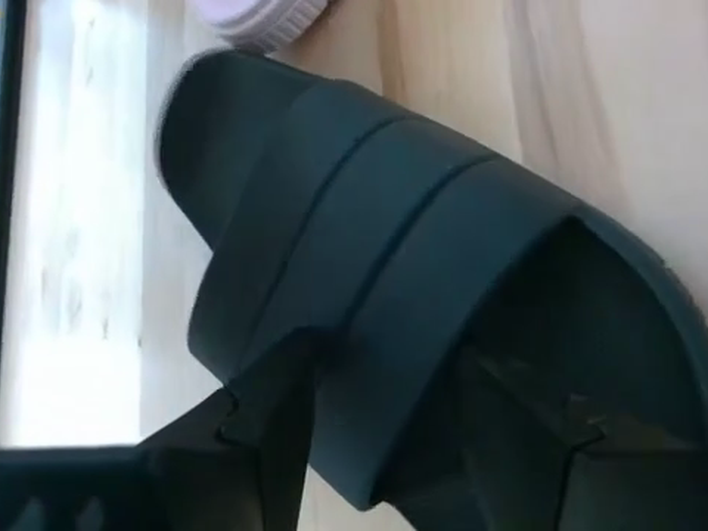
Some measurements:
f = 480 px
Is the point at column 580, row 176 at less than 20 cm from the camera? Yep
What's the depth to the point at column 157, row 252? Roughly 28.3 cm
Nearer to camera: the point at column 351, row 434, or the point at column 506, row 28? The point at column 351, row 434
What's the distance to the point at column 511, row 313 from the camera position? Roughly 12.5 cm
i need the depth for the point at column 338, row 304 Roughly 11.6 cm
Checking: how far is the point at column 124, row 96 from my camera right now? Roughly 33.8 cm
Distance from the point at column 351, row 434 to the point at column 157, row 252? Roughly 21.4 cm
